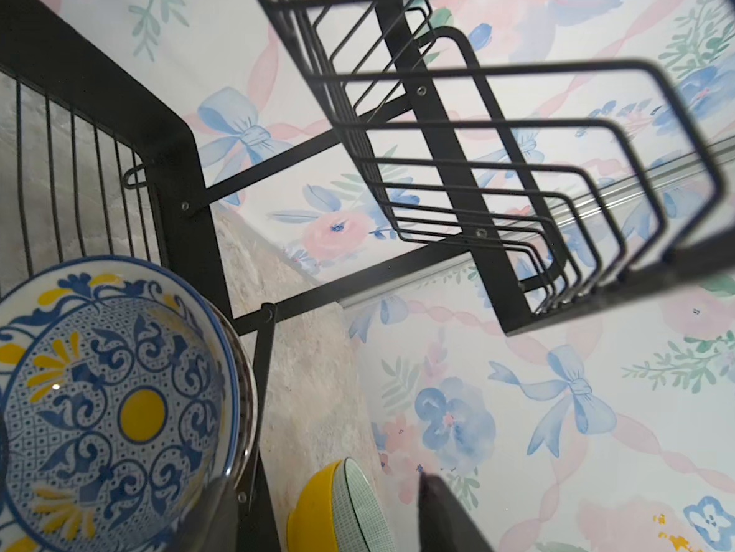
Operator: In the gripper frame, what's the up/down move from the current aim to the yellow bowl seen at x=309, y=529? Answer in a sentence.
Robot: Nudge it 10.5 inches down.
Operator: Please estimate how far the yellow bowl seen at x=309, y=529 lies ahead of the gripper tips along its pointing axis. Tell me briefly.
Robot: 6.1 inches in the pointing direction.
Operator: If I wanted my jaws lined up with the yellow bowl seen at x=309, y=529, how far would I slide sideways? Tell me briefly.
Robot: Best guess: 0.7 inches to the left.
